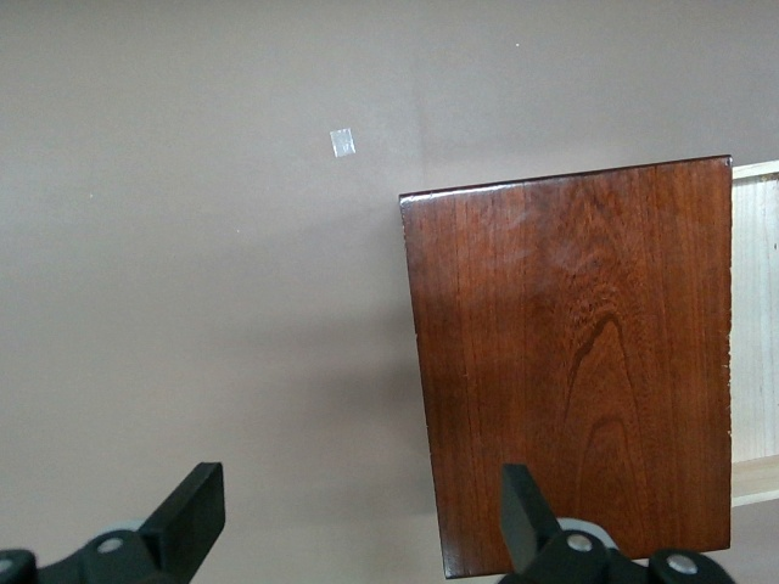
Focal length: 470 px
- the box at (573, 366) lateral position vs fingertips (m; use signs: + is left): -0.16
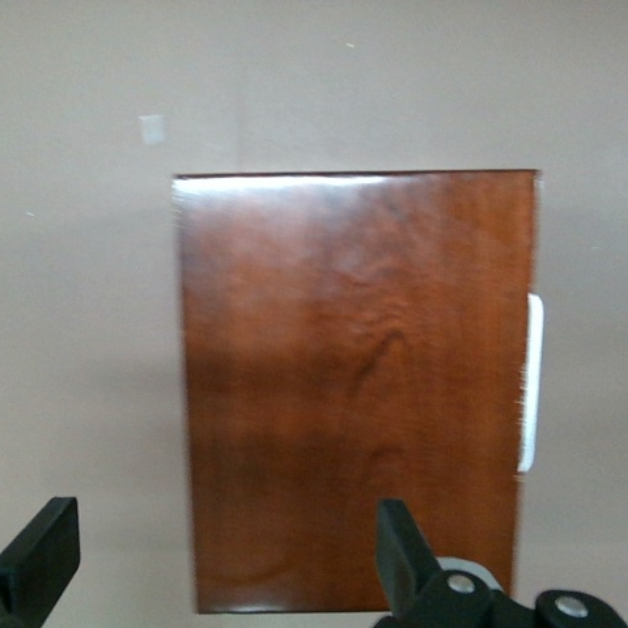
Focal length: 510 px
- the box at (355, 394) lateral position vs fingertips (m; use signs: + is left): -0.08
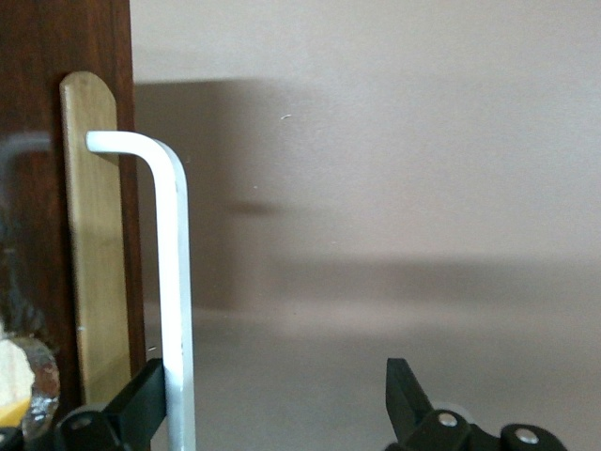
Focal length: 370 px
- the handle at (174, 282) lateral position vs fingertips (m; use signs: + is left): 0.04
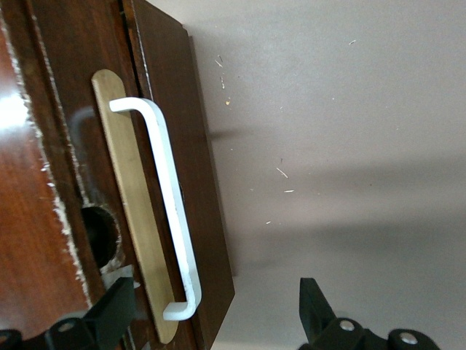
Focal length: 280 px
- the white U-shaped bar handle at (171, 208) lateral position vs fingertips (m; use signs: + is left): 0.03
